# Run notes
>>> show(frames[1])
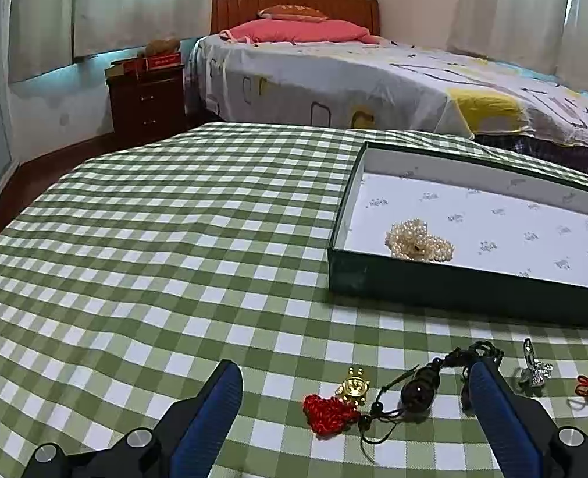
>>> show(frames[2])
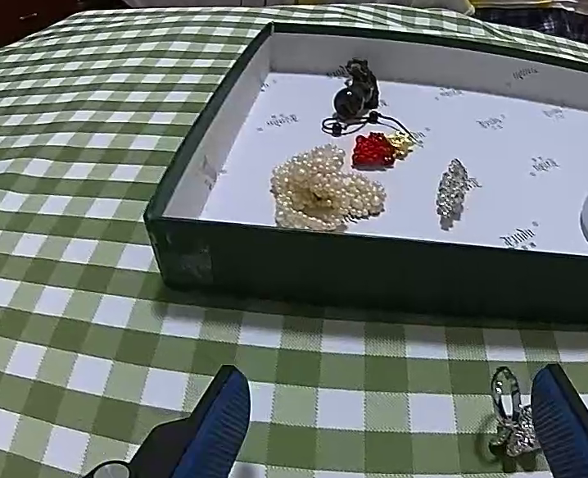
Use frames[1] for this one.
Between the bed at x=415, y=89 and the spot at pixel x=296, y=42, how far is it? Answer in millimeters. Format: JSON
{"answer_mm": 1514}

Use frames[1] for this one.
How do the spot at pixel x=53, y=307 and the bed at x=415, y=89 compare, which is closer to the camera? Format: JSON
{"answer": "spot at pixel x=53, y=307"}

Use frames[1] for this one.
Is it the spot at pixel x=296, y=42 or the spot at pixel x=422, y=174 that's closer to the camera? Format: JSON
{"answer": "spot at pixel x=422, y=174"}

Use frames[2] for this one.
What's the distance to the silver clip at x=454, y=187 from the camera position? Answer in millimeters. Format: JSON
{"answer_mm": 229}

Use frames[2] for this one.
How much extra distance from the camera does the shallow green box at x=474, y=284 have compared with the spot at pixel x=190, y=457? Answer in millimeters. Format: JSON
{"answer_mm": 80}

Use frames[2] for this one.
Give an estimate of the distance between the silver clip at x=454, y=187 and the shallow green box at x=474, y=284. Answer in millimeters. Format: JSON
{"answer_mm": 76}

